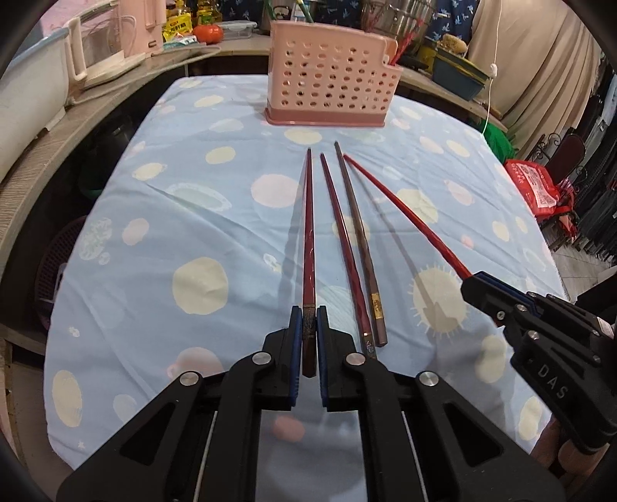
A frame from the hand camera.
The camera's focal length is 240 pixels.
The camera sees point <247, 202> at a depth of 8.1in.
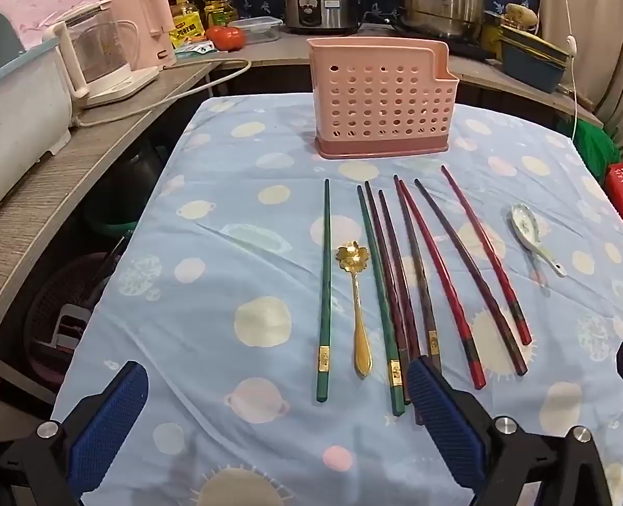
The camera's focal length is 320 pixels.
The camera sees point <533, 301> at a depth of 9.4in.
